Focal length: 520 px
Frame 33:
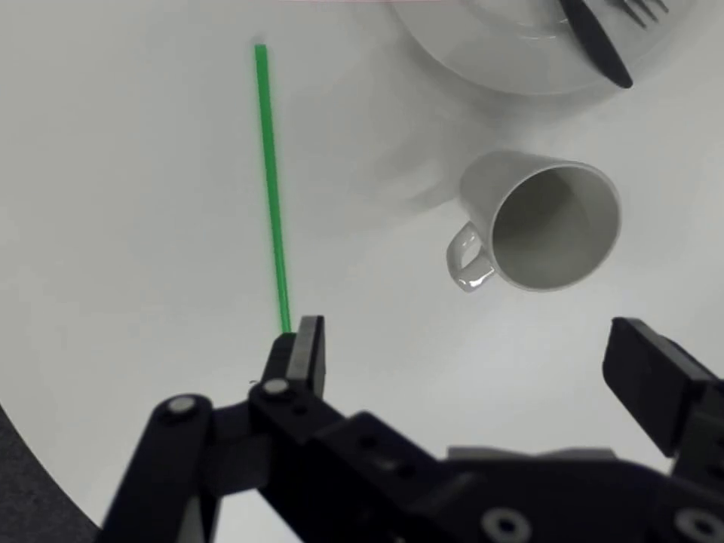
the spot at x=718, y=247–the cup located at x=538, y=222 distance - 0.199 metres
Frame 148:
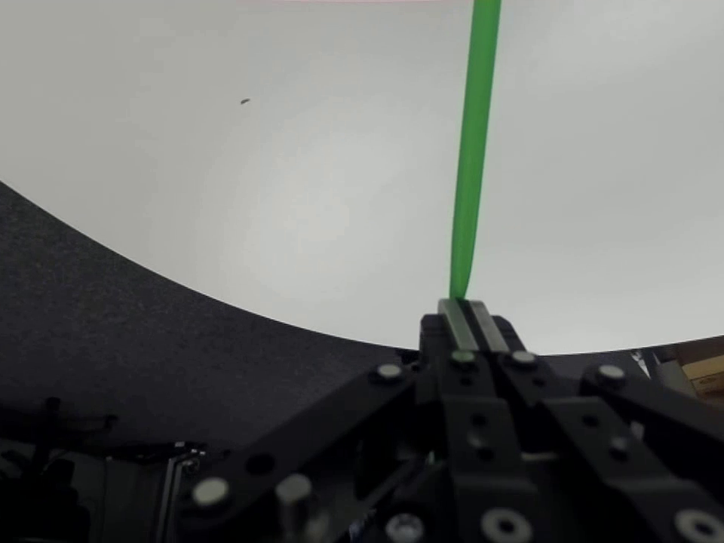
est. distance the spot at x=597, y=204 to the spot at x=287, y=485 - 0.444 metres
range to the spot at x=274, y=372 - 2.582 metres
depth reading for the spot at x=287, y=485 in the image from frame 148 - 0.086 metres
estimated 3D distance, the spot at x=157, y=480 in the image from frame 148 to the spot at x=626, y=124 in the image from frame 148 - 4.179 metres
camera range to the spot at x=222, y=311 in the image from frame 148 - 2.082 metres
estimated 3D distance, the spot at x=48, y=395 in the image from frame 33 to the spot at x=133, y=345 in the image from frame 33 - 0.095 metres
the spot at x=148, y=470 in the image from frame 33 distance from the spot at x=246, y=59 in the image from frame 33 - 0.333 metres
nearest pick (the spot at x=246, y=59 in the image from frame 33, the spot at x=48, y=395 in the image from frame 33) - the spot at x=246, y=59 in the image from frame 33
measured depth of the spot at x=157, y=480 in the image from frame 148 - 3.821 metres
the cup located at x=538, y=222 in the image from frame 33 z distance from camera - 0.390 metres
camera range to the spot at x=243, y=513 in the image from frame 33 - 0.541 metres
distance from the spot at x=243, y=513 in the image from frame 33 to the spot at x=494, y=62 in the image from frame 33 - 0.490 metres
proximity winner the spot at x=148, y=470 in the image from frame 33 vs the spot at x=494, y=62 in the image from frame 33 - the spot at x=148, y=470 in the image from frame 33
